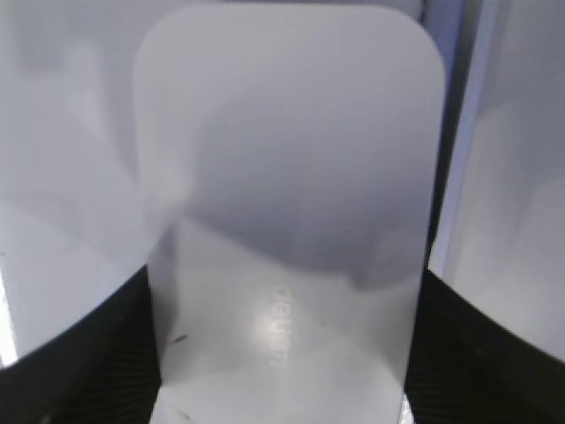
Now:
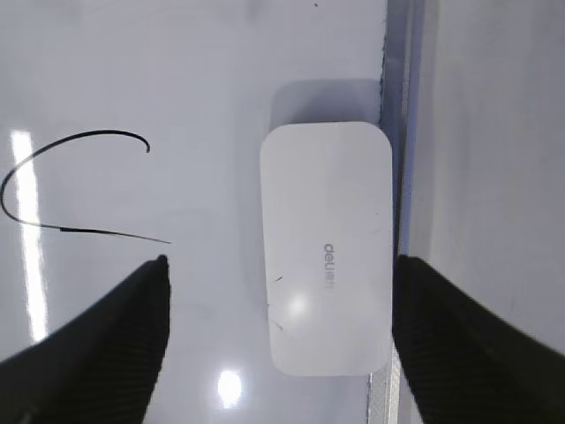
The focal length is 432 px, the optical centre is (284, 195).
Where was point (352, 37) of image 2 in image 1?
out of view
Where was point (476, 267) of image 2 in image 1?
[529, 271]
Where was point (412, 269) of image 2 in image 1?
on the gripper
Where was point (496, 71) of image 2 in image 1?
out of view
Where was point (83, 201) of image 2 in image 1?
out of view
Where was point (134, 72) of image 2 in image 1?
out of view
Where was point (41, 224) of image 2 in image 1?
out of view
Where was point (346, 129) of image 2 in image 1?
[340, 21]
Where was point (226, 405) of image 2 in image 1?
out of view
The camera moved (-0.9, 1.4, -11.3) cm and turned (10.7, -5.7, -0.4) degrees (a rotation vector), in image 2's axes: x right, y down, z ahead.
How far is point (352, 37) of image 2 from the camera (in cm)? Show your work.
Same point in image 1: out of view, so can't triangulate
Depth ≈ 20.8 cm
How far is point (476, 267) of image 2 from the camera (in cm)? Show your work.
Same point in image 1: (529, 271)
Lens distortion: small
Without the rotation = (529, 271) rotated by (-10.7, 5.7, 0.4) degrees = (605, 369)
Shift in x = 605 - 476 = 129 px
Pixels from centre = 605 - 284 = 321 px
Depth = (focal length × move right - pixels from centre × move ahead) / shift = (432 × (-0.9) - 321 × (-11.3)) / 129 = (-388.8 - (-3627.3)) / 129 = 3238.5 / 129 = 25.1 cm
